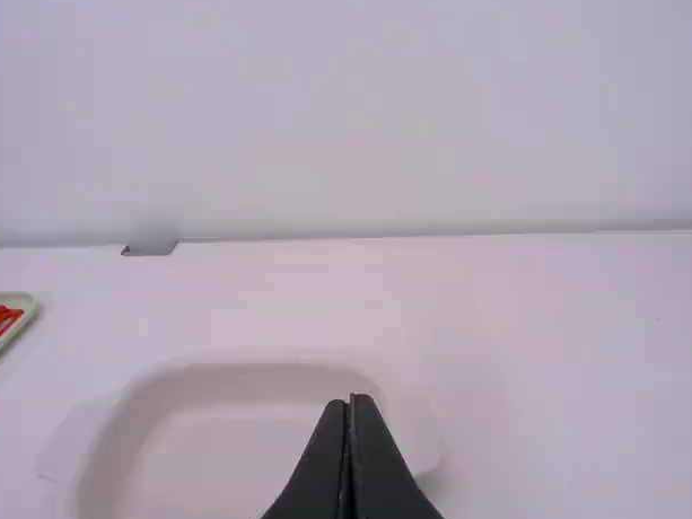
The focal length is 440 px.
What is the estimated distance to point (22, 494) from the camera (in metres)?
0.284

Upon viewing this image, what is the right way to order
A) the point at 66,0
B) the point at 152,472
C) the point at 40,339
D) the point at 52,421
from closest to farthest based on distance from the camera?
the point at 152,472, the point at 52,421, the point at 40,339, the point at 66,0

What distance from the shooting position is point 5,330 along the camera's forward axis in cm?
41.8

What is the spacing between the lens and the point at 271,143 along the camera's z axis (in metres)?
0.536

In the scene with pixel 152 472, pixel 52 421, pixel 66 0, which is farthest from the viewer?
pixel 66 0

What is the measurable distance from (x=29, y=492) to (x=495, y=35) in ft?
1.895

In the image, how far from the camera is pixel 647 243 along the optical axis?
0.550 m

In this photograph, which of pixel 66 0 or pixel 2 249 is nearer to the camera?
pixel 66 0

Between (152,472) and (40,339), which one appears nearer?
(152,472)

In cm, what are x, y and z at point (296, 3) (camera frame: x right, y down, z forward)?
(-5.3, -27.0, 46.5)

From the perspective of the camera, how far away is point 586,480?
0.282 metres

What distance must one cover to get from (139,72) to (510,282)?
47.4cm

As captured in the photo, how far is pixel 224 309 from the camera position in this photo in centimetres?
45.2

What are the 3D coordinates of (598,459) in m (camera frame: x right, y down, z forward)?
(0.171, 0.135, 0.295)

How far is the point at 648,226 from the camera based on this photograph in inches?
23.60

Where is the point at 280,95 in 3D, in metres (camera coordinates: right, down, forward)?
(-0.075, -0.189, 0.509)

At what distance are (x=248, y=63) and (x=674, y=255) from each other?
1.789 ft

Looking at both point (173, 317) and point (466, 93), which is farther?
point (466, 93)

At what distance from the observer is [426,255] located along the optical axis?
0.536 meters

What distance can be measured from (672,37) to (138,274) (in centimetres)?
66.0

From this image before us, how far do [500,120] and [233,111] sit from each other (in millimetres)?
317

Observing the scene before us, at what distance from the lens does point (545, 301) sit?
1.478 ft

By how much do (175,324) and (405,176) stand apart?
321 millimetres
